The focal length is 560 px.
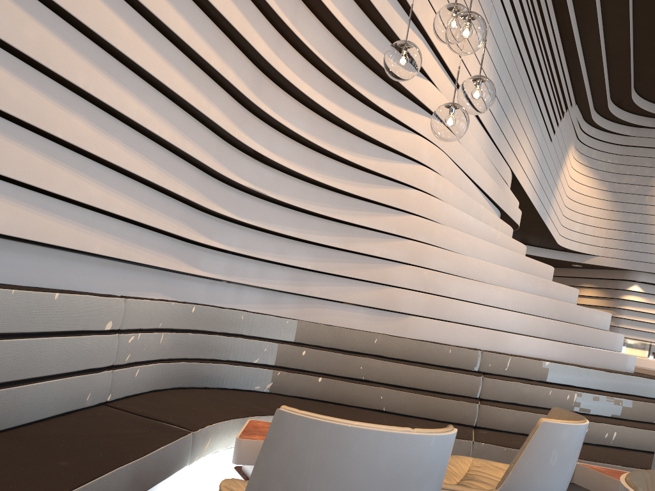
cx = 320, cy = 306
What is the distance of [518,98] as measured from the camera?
6017mm

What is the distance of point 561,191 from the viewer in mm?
9684

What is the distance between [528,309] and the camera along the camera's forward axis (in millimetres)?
4780

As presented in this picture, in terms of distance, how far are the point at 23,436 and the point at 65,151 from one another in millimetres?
1047

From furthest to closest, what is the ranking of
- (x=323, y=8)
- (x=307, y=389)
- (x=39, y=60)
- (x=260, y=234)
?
1. (x=307, y=389)
2. (x=260, y=234)
3. (x=323, y=8)
4. (x=39, y=60)

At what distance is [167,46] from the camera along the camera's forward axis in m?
2.25

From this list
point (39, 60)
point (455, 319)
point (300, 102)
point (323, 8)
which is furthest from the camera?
point (455, 319)

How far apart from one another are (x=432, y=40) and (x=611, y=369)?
10.7 feet

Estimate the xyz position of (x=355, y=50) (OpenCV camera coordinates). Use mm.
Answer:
(200, -1489, 3283)

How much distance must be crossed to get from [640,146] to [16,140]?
38.2ft

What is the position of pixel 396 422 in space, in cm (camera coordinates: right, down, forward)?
(49, 75, 364)

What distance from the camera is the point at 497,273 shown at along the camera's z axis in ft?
15.4

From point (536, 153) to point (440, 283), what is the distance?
4.01m

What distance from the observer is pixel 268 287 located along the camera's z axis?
3.81 m

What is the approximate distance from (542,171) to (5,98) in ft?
24.5

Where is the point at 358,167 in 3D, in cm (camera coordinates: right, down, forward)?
(25, -93, 379)

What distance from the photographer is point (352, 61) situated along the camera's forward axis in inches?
130

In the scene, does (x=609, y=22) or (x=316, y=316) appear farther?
(x=609, y=22)

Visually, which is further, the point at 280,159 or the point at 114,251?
the point at 280,159

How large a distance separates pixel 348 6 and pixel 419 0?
0.70m

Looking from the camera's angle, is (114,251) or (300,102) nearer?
(114,251)

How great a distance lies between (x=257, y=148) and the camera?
308 centimetres

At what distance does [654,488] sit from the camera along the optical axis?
144cm
